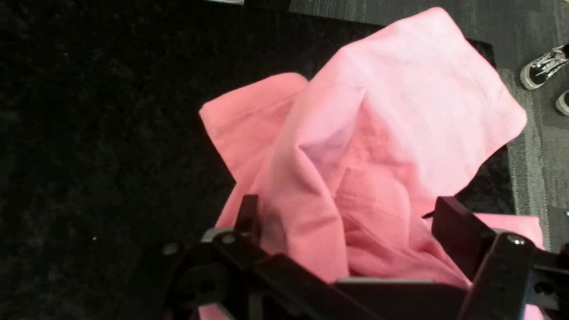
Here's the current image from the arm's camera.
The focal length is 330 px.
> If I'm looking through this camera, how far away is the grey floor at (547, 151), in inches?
49.6 in
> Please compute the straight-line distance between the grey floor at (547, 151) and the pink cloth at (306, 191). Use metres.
1.498 m
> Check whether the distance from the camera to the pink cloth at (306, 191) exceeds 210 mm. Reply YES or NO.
NO
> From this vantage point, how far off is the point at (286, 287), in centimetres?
8.4 cm
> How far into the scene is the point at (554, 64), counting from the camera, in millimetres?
1271 mm
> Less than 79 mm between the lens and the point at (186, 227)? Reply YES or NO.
NO
